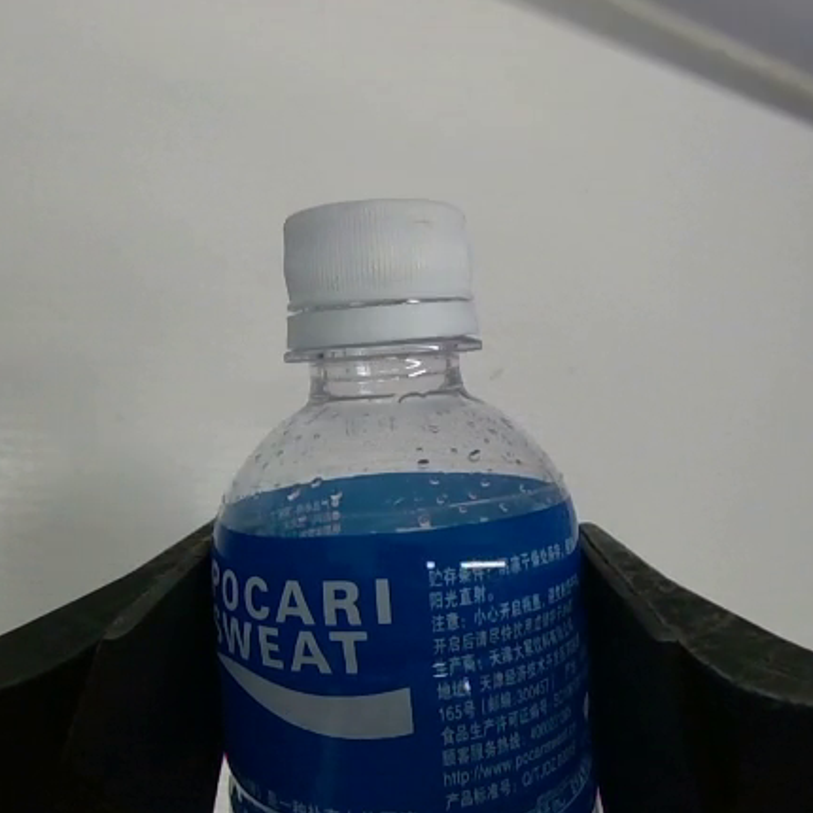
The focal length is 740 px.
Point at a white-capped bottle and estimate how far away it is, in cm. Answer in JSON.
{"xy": [396, 566], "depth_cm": 9.3}
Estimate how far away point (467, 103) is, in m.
0.34
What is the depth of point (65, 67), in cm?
26.6
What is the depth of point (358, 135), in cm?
31.5
